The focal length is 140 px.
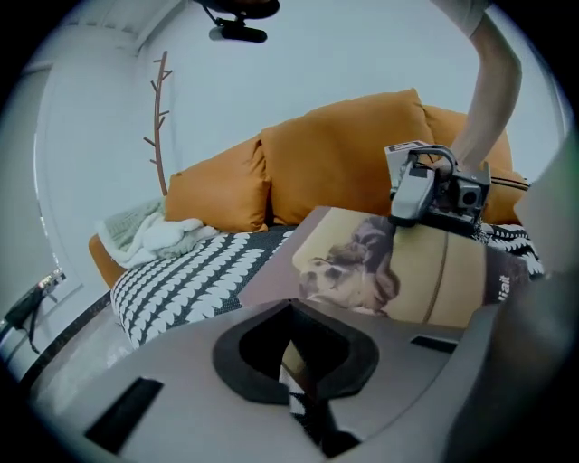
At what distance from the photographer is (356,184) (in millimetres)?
300

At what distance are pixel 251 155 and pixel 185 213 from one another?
29.1 cm

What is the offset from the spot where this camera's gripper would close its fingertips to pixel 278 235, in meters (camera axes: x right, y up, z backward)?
(-0.036, 0.045, -0.208)

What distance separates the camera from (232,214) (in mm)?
345

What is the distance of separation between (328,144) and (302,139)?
0.076m

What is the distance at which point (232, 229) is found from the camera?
35.5cm

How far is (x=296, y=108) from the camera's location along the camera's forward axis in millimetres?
489

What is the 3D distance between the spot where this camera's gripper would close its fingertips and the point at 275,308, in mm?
28

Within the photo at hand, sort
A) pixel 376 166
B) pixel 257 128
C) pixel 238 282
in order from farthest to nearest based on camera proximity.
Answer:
pixel 257 128 → pixel 376 166 → pixel 238 282

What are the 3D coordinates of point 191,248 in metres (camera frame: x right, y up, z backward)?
(-0.269, -0.044, -0.324)

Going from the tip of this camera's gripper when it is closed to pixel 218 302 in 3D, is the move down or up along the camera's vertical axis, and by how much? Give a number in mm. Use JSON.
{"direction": "down", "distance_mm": 43}

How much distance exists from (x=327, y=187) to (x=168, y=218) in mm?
489

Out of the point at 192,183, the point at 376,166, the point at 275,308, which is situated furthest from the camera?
the point at 192,183

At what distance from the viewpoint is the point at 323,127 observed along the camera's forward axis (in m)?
0.298

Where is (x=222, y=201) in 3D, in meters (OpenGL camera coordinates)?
(-0.183, 0.083, -0.340)

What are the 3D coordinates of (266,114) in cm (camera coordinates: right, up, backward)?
(-11.5, 57.1, -53.6)

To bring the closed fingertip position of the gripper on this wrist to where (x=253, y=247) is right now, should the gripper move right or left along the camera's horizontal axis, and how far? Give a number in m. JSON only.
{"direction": "left", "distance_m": 0.088}

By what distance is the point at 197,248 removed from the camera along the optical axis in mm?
333

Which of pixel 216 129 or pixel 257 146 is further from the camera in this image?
pixel 216 129

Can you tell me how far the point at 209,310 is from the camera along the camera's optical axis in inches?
5.91

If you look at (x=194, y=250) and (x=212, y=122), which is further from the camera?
(x=212, y=122)

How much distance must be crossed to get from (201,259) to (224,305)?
0.165 m

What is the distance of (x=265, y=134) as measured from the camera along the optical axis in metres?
0.410

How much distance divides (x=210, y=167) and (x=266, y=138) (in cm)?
22.3

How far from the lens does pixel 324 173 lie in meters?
0.326

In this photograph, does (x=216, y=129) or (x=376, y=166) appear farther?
(x=216, y=129)

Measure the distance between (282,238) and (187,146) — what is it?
3.315ft
